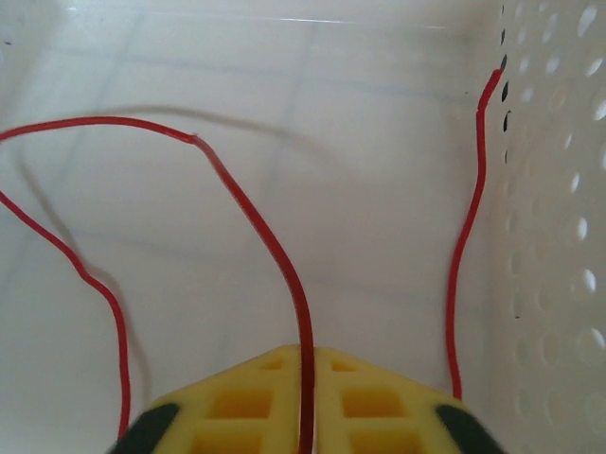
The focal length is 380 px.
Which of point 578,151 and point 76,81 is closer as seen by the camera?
point 578,151

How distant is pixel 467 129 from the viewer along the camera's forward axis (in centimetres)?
16.9

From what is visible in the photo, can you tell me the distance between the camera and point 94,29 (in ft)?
0.687

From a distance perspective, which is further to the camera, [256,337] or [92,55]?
[92,55]

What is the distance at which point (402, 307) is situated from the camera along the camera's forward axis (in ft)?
0.467

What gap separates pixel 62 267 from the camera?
15.8cm

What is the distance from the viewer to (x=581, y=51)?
10.9 cm

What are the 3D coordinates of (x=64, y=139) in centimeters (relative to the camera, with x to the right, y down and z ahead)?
(-11.7, -4.4, 18.3)

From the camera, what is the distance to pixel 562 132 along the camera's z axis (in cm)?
11.3

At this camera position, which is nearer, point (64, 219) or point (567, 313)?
point (567, 313)

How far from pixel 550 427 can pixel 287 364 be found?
3.07 inches

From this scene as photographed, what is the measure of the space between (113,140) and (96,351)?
0.323ft

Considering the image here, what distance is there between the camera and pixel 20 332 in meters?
0.149

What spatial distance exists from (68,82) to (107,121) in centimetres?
3.8

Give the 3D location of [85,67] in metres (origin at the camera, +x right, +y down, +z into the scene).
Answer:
(-0.116, -0.087, 0.200)

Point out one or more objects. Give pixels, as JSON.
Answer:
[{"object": "red cable", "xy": [253, 220]}]

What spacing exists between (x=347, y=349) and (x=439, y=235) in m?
0.059

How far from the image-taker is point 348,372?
0.077m
